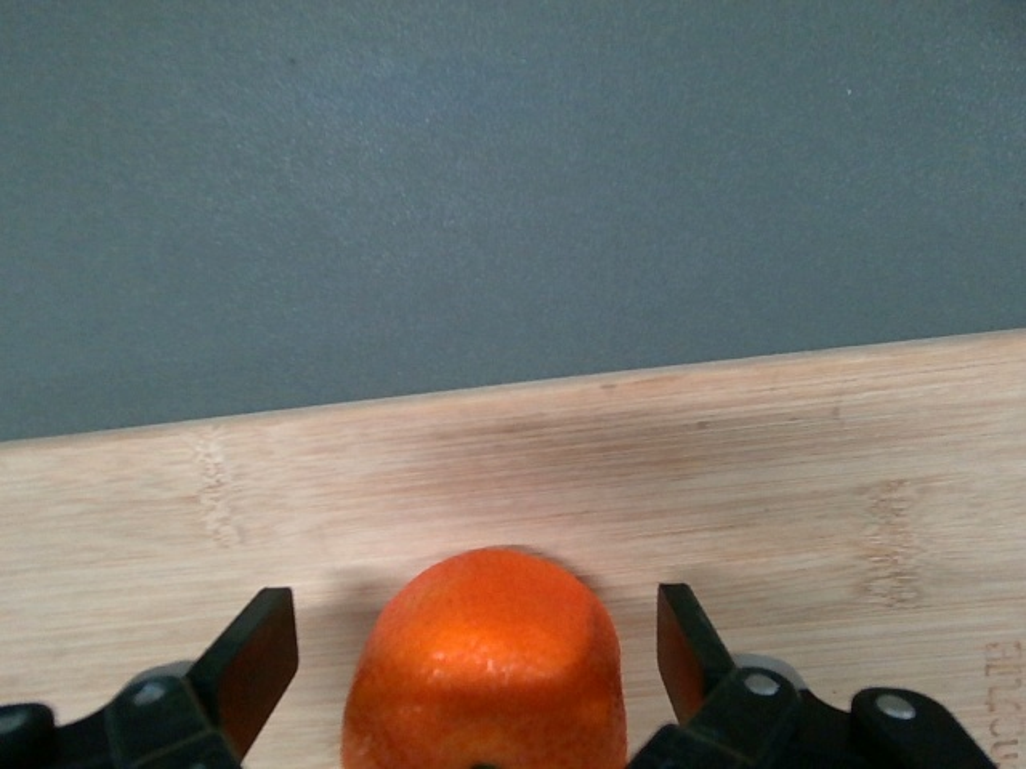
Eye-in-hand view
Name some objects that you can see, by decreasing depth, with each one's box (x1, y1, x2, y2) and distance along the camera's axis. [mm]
- wooden cutting board: [0, 332, 1026, 769]; 168 mm
- orange fruit: [341, 548, 627, 769]; 128 mm

